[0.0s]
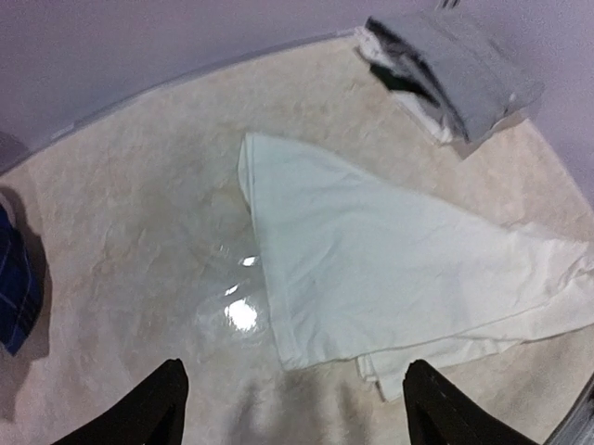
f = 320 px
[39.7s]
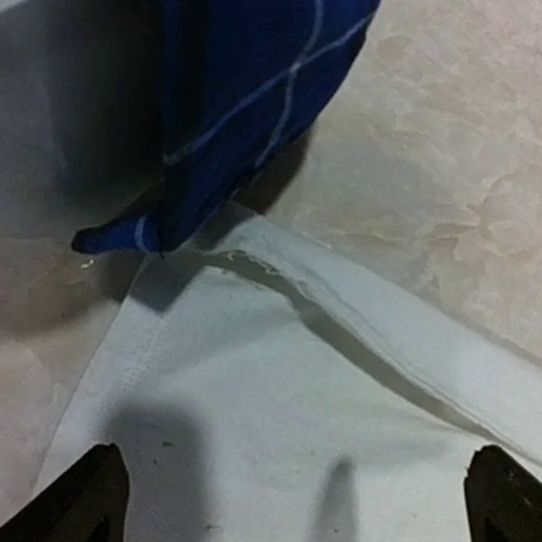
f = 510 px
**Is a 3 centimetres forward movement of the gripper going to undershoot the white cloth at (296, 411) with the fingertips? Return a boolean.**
true

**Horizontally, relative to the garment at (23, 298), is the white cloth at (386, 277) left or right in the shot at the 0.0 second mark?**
right

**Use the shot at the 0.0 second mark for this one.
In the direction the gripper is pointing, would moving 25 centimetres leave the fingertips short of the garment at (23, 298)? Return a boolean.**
false

